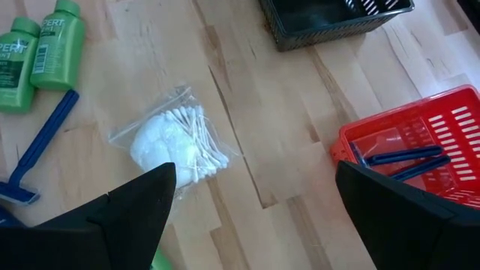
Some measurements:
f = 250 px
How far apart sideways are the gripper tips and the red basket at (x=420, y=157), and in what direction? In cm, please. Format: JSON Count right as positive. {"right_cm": 19}
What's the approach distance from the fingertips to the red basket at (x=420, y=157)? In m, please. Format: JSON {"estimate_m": 0.14}
